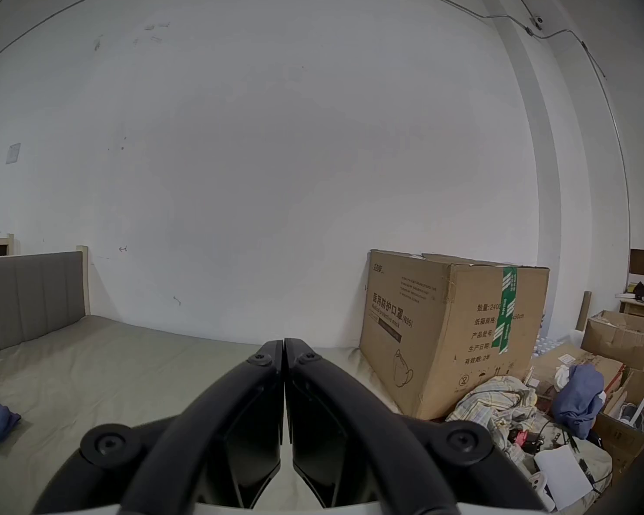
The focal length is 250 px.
- camera to point 477,283 longer than camera to point 395,198? Yes or no?
= No
- Kindly provide the distance between point 395,198 and point 148,295. Report lengths in centimetres. Digits only.
= 134.9
- Compared with point 148,295, is point 422,331 farther from the camera? Yes or no?
= No
- How much distance separates the camera from point 264,31? Report lengths in centimetres. Digits only.
= 99.5
- What's the depth of point 157,162 in this frame? Report lengths in centimetres. Digits only.
= 98.4
- what is distance of point 333,221 to the camera
Report lengths in centimetres. Digits only.
= 115.9
